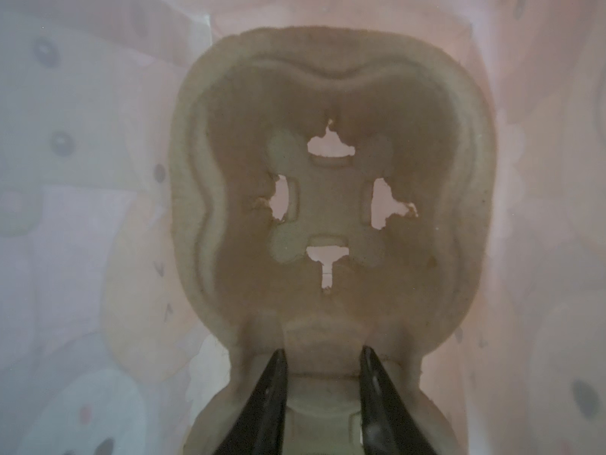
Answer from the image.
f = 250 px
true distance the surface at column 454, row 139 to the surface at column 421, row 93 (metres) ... 0.018
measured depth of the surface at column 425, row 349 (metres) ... 0.083
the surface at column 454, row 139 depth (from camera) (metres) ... 0.079
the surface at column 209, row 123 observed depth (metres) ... 0.075
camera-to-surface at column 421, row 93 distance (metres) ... 0.074
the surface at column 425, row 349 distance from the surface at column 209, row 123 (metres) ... 0.095
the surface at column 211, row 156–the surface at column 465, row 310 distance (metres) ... 0.094
